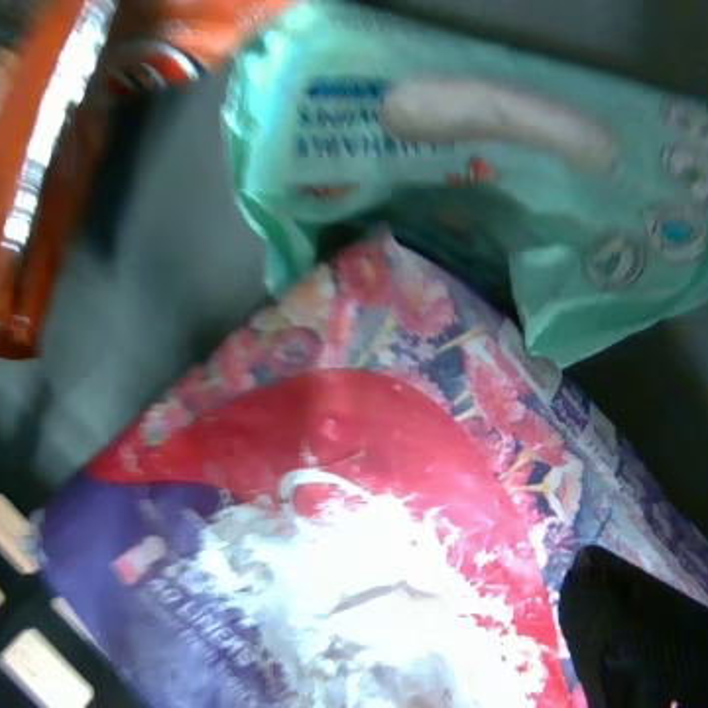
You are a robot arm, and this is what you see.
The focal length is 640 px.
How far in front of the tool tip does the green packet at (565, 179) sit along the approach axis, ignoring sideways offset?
Roughly 0.062 m.
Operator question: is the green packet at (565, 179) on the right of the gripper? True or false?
true
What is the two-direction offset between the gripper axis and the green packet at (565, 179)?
Right 0.061 m and up 0.047 m.
